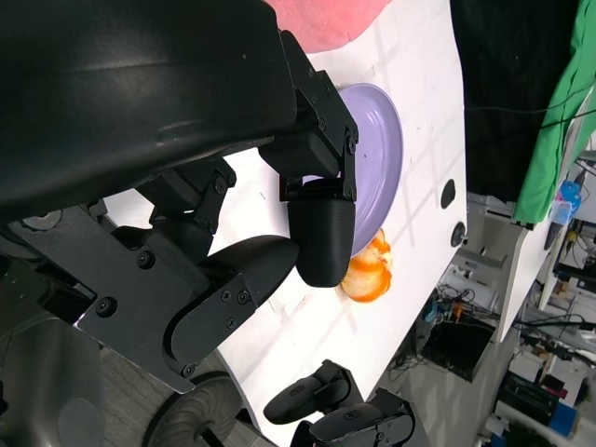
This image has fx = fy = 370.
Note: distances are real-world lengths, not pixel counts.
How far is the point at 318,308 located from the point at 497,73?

approximately 27.2 inches

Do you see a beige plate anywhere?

no

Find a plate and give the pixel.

377,154

